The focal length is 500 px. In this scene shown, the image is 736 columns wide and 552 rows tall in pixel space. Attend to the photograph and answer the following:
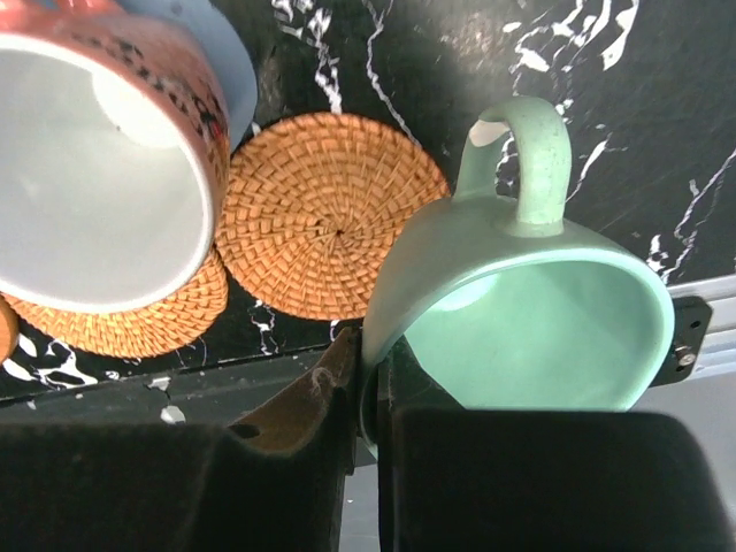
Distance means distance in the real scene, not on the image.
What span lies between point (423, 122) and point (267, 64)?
0.065 meters

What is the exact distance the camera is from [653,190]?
0.234 meters

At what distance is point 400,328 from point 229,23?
0.134m

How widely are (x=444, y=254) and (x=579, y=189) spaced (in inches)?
5.72

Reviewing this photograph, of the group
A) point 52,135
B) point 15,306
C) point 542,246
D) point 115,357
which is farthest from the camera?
point 115,357

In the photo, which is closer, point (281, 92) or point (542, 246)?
point (542, 246)

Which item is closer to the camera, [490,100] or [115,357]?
[490,100]

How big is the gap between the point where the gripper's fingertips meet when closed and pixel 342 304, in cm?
10.7

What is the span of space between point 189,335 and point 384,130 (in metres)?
0.143

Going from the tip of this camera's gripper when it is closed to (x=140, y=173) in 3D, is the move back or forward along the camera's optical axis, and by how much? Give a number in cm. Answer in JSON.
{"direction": "forward", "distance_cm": 2.8}

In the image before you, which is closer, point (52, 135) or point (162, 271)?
point (162, 271)

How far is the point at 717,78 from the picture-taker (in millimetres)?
203

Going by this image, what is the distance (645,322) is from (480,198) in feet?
0.182

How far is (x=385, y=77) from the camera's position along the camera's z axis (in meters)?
0.194

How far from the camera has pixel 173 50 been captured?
0.140 meters

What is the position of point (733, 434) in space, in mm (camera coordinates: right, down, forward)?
(292, 127, 378)

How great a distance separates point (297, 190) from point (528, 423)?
0.190m

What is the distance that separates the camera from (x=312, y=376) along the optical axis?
4.09 inches

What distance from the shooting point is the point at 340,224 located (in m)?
0.226

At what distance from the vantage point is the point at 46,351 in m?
0.265

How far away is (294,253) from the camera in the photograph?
234 mm

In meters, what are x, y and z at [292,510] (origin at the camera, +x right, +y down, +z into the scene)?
(-0.008, 0.026, 0.055)

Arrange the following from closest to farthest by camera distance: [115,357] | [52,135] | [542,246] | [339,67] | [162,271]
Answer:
[542,246] < [162,271] < [52,135] < [339,67] < [115,357]

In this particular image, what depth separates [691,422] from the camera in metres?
0.363

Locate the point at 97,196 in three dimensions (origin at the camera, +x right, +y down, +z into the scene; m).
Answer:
(-0.083, -0.024, 0.157)

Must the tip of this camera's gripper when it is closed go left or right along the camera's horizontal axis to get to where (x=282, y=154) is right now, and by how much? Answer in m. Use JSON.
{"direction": "left", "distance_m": 0.035}

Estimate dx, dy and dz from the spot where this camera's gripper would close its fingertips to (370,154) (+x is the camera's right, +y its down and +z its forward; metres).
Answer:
(0.001, -0.069, 0.058)
